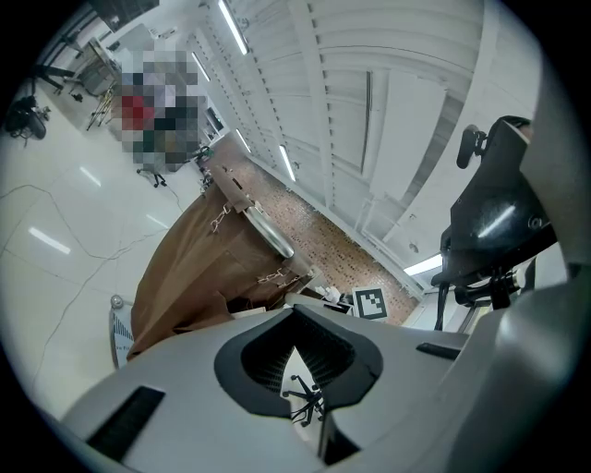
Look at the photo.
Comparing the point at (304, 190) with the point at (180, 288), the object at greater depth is the point at (304, 190).
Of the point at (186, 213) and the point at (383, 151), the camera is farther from the point at (383, 151).
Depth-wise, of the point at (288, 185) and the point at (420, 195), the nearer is the point at (420, 195).
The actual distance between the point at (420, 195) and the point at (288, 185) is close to 3.23 m.
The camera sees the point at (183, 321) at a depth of 0.24 m.
